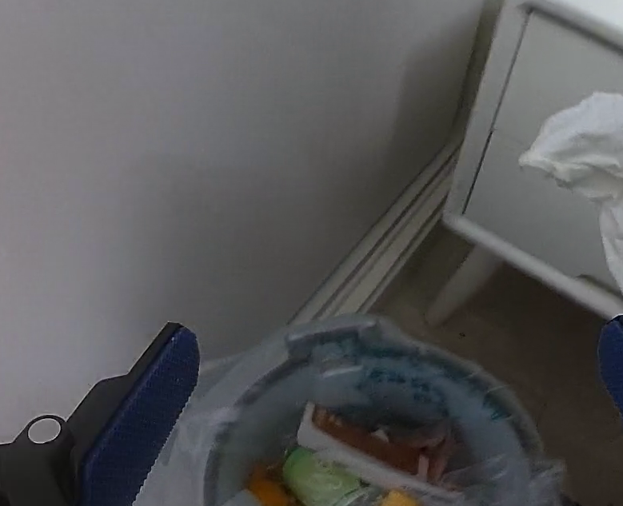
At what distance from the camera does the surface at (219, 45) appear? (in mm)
Its depth is about 254 mm.
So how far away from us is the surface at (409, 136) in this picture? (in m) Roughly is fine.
That's 0.60 m.
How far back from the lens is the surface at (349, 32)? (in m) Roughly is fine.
The camera is 0.35 m from the surface at (349, 32).
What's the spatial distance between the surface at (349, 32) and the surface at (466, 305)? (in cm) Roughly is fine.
Approximately 50 cm.
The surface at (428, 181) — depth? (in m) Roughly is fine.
Maybe 0.73 m.
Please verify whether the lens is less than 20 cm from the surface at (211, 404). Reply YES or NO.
NO
